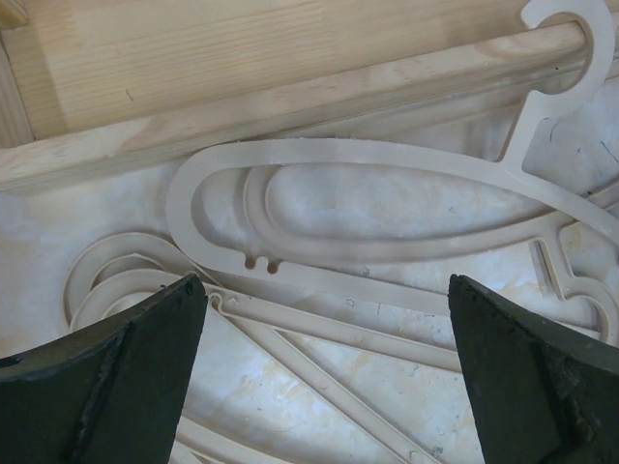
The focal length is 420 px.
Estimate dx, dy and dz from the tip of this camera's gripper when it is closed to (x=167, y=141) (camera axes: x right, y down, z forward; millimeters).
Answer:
(-79, -66, 70)

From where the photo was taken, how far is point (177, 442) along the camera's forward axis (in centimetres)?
26.7

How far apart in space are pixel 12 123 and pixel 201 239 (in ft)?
0.39

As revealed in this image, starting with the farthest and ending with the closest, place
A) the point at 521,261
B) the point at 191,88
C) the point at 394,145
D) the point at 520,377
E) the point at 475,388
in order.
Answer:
the point at 521,261 → the point at 394,145 → the point at 191,88 → the point at 475,388 → the point at 520,377

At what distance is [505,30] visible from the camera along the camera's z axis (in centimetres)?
30.5

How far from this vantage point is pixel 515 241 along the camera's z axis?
1.020 ft

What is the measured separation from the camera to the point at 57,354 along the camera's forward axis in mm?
82

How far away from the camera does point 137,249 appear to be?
0.867ft

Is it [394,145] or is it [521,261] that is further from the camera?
[521,261]

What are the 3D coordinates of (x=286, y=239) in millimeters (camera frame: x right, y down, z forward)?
(-15, 5, 281)

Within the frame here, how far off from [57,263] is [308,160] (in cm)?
16.7

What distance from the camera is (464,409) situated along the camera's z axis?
0.995 ft

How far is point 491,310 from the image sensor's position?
0.354 ft

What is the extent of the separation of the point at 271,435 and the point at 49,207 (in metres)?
0.20

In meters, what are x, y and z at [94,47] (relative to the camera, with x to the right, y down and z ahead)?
(-0.130, -0.112, 0.256)

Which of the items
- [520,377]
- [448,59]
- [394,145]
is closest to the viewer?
[520,377]

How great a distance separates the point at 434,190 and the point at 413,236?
0.04 meters

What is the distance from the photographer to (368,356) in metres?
0.29

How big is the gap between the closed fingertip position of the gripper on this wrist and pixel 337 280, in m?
0.14

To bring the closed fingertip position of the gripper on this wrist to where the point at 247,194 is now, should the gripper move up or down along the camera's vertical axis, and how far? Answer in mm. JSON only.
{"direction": "up", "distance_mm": 44}

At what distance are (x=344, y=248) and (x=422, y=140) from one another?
9.7 centimetres

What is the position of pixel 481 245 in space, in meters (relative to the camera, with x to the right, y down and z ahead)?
(0.128, 0.010, 0.306)

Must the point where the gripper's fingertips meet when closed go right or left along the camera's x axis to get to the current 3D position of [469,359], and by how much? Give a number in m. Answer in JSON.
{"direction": "right", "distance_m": 0.043}

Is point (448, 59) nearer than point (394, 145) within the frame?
Yes

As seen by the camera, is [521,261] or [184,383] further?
[521,261]

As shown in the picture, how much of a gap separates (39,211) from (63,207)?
13 mm

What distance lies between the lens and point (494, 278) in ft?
1.01
